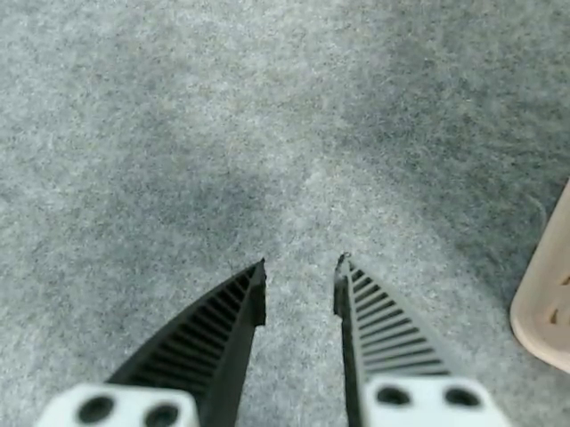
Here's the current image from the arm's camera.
the surface at (325, 171)/the surface at (412, 401) farther from lens: The surface at (325, 171).
Euclidean the surface at (268, 138)–the surface at (325, 171): 0.036 meters.
farther item, the surface at (562, 209) vs the surface at (456, 19): The surface at (456, 19).
the surface at (456, 19) → the surface at (461, 312) length: 0.151 meters.
further back: the surface at (268, 138) or the surface at (461, 312): The surface at (268, 138).
